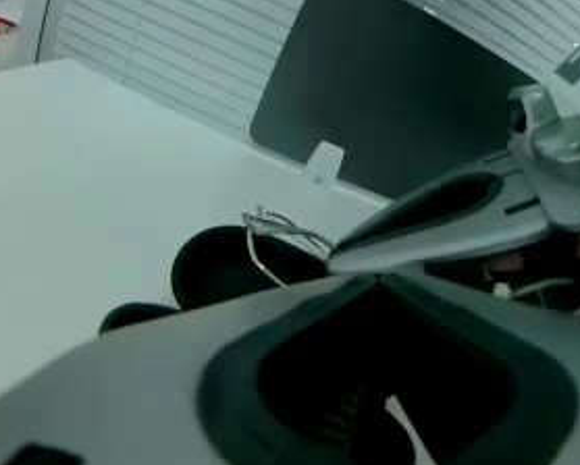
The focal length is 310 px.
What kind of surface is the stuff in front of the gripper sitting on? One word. Table
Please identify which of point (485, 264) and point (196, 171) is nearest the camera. point (485, 264)
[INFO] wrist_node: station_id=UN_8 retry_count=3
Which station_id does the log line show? UN_8
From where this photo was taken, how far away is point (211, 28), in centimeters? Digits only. 32.7
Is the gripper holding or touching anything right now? The tip of its jaw seems to be at some thin, light-coloured wires, but it's hard to tell if it's gripping them.
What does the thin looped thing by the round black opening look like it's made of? It looks like thin wire or cable.
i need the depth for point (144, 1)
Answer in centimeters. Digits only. 32.3
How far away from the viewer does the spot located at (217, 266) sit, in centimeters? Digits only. 22.5
